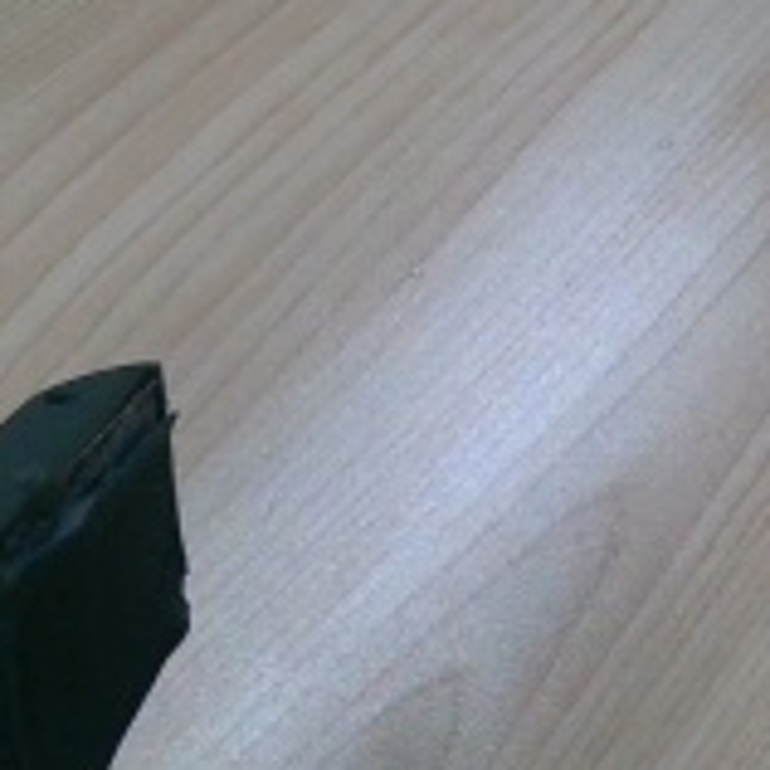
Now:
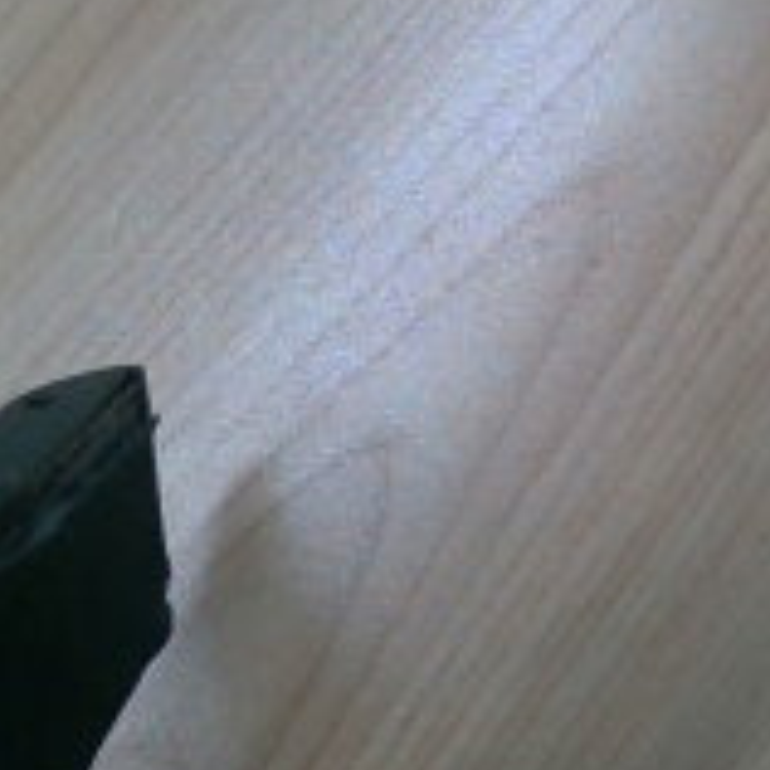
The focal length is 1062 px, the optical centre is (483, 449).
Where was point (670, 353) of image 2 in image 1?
[671, 619]
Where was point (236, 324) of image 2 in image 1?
[353, 581]
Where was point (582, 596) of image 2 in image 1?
out of view
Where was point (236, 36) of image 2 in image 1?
[365, 375]
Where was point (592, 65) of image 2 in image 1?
[618, 408]
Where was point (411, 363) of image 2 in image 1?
[480, 617]
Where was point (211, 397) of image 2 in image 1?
[331, 634]
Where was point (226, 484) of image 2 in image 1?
[338, 701]
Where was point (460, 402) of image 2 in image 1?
[515, 648]
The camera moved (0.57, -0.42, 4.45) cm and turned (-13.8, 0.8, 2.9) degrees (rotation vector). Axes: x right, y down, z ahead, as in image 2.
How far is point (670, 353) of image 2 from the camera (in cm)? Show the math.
Match in image 1: (671, 619)
Lens distortion: small
Corrected for the turn = (671, 619) rotated by (13.8, -0.8, -2.9) degrees = (656, 352)
Parallax in x = 656 − 670 = -14 px
Pixels from centre = 656 − 483 = 173 px
Depth = (focal length × move right − pixels from centre × move ahead) / parallax = (1062 × 0.57 − 173 × 4.45) / (-14) = (605.34 − 769.85) / (-14) = -164.51 / (-14) = 11.8 cm
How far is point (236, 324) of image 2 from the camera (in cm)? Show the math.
Match in image 1: (353, 581)
Lens distortion: small
Corrected for the turn = (353, 581) rotated by (13.8, -0.8, -2.9) degrees = (338, 331)
Parallax in x = 338 − 236 = 102 px
Pixels from centre = 338 − 483 = -145 px
Depth = (focal length × move right − pixels from centre × move ahead) / parallax = (1062 × 0.57 − (-145) × 4.45) / 102 = (605.34 − (-645.25)) / 102 = 1250.59 / 102 = 12.3 cm
